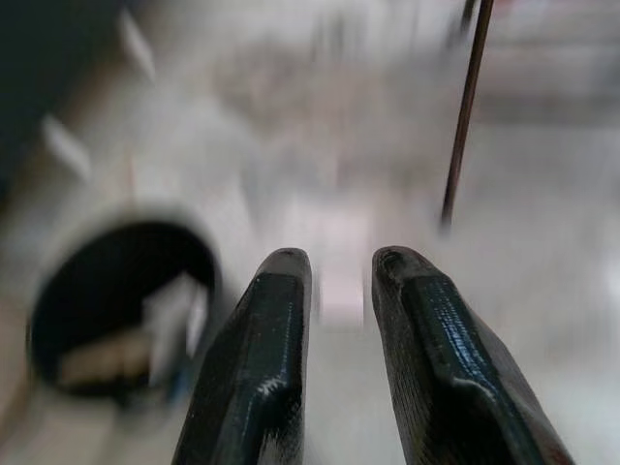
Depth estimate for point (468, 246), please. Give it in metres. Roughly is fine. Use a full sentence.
The distance between the lens and point (468, 246) is 0.81 m.
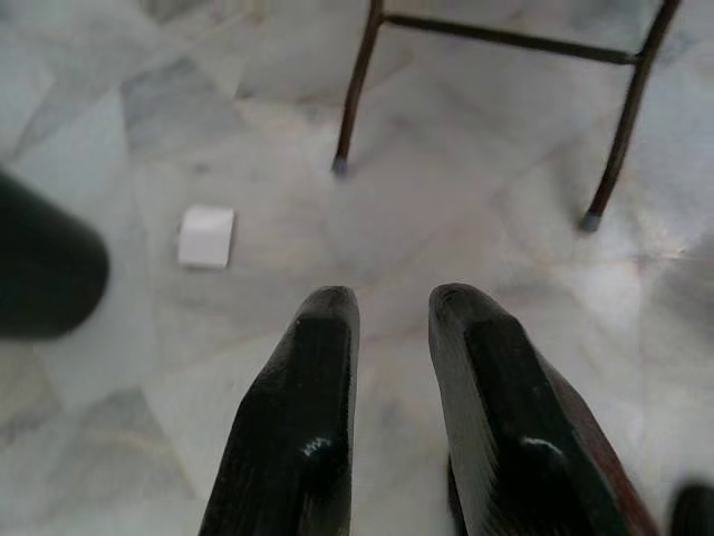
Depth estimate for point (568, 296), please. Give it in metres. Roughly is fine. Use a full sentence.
The distance between the lens and point (568, 296) is 0.69 m.
